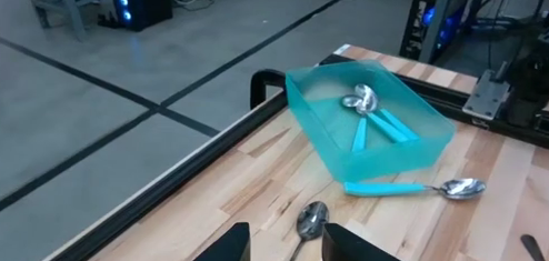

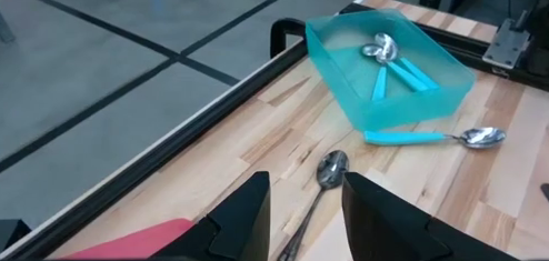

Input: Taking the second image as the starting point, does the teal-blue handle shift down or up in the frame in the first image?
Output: down
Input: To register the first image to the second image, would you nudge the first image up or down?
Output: up
